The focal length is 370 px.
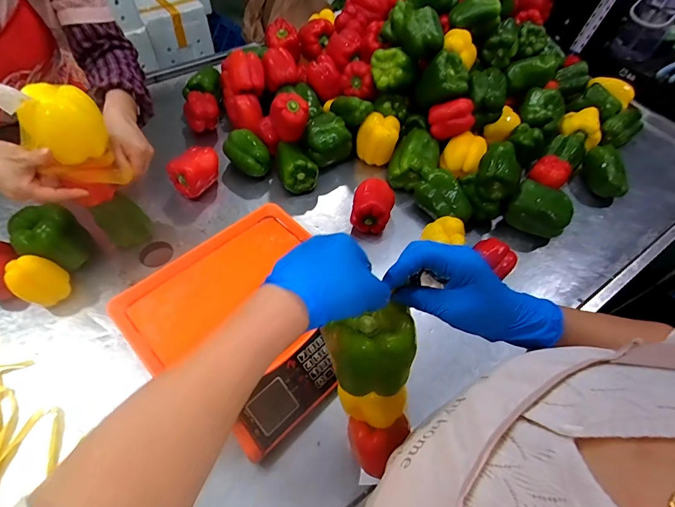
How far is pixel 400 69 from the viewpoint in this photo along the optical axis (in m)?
0.751

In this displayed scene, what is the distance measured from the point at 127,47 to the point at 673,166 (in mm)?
1202

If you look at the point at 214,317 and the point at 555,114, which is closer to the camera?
the point at 214,317

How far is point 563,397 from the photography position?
25.7 centimetres

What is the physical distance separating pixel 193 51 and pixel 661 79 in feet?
7.054

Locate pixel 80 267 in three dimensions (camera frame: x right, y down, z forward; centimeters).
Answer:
(-46.1, 2.5, 66.2)

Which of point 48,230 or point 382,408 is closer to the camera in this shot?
point 382,408

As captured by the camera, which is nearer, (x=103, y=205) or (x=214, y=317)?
(x=214, y=317)

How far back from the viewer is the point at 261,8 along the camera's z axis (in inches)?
46.94

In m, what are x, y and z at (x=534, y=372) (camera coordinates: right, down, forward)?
(0.156, 0.094, 0.292)

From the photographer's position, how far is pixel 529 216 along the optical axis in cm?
70.4

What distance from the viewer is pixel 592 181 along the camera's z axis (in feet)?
2.643

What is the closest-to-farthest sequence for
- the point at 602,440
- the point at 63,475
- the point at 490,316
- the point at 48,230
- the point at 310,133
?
the point at 63,475
the point at 602,440
the point at 490,316
the point at 48,230
the point at 310,133

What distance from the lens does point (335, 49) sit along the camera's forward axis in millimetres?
852

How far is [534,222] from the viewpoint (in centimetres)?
70.7

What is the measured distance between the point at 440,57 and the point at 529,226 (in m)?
0.377

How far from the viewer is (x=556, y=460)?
213 millimetres

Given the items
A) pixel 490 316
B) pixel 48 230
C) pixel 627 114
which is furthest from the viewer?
pixel 627 114

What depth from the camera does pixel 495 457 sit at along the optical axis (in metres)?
0.239

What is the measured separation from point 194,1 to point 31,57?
1.672m

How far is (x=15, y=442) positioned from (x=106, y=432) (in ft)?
1.586

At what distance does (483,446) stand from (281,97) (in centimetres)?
68.5

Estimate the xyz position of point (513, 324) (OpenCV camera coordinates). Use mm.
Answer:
(165, 67, 347)
